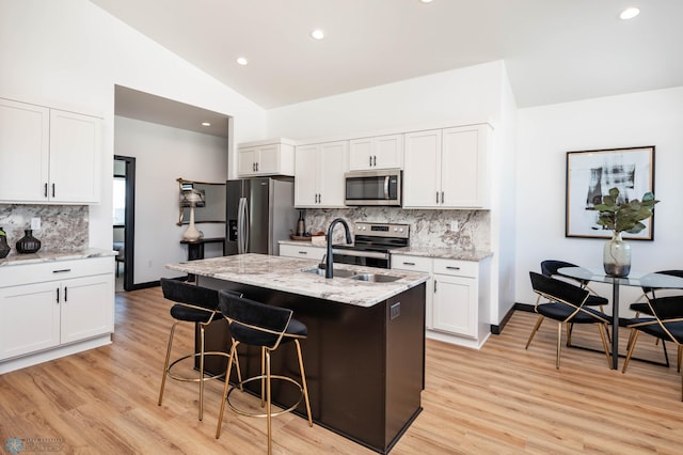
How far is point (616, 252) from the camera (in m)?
3.16
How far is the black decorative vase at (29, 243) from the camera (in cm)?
337.3
